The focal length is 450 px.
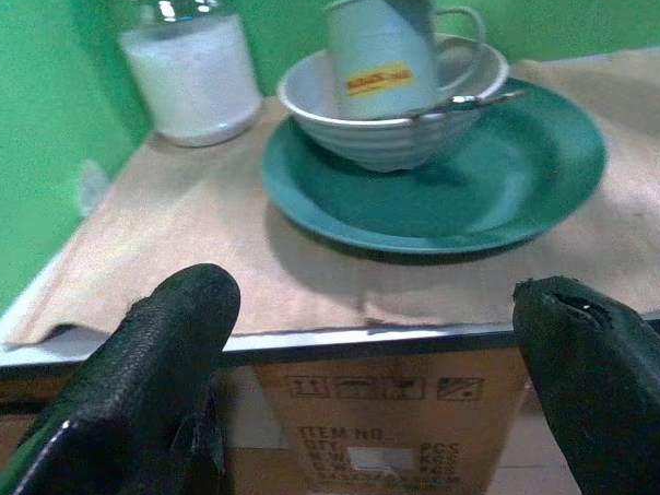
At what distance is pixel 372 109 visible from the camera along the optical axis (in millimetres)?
318

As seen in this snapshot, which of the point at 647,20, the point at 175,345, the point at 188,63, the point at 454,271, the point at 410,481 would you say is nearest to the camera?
the point at 175,345

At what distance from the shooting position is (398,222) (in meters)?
0.298

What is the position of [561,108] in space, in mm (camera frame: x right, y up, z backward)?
(169, 102, -325)

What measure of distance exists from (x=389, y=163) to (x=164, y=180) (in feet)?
0.642

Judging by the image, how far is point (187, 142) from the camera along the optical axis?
0.420m

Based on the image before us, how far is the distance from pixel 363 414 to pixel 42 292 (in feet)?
1.358

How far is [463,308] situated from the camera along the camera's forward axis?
9.58 inches

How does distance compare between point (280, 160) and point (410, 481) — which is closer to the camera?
point (280, 160)

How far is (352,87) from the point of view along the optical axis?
31.7cm

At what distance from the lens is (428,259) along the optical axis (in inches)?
10.69

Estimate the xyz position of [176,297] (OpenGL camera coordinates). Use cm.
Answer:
(-2.7, -0.9, -7.9)

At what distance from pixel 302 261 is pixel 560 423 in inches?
8.57

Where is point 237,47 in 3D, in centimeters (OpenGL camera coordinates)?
(-8.4, 18.2, -40.9)

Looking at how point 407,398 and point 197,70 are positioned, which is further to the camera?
point 407,398

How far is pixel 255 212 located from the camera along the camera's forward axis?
1.088ft

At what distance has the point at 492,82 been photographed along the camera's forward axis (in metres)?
0.298

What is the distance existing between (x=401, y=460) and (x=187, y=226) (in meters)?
0.550

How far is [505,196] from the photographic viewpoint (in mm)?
296

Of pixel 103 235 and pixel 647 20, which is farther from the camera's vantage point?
pixel 647 20

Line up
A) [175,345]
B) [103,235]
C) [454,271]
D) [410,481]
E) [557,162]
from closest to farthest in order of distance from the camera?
[175,345]
[454,271]
[557,162]
[103,235]
[410,481]

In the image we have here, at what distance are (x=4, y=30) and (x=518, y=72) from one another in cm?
43.4

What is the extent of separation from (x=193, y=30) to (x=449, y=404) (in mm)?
485
